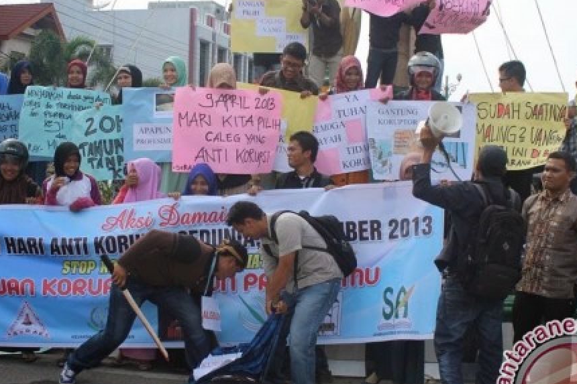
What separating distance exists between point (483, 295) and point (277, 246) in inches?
54.2

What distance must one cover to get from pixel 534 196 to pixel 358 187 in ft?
4.26

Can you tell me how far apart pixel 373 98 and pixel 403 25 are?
3.44 metres

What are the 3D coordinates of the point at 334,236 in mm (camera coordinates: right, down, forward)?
(317, 306, 6240)

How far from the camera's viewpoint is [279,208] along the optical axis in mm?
6893

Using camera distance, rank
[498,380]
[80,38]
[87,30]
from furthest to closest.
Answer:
[87,30] → [80,38] → [498,380]

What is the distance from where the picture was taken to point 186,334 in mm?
6448

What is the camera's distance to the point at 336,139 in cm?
763

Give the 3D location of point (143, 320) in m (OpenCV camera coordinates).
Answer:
(-1.00, 0.89, 6.20)

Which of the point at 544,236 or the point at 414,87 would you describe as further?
the point at 414,87

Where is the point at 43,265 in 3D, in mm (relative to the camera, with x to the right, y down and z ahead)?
(-1940, 580, 7067)

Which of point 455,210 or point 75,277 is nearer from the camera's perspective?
point 455,210

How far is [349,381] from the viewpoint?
6.93 metres

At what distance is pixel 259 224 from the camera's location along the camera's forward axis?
5.94 meters

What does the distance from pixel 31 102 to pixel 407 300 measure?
13.5ft

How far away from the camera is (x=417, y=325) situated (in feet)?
21.6

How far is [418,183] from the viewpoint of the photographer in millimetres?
5573

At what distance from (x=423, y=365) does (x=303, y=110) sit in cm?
244

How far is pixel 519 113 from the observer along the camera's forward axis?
8.18m

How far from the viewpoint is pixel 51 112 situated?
8.49m

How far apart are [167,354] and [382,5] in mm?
4120

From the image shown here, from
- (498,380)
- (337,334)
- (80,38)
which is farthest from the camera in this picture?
(80,38)

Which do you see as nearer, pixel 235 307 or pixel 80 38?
pixel 235 307
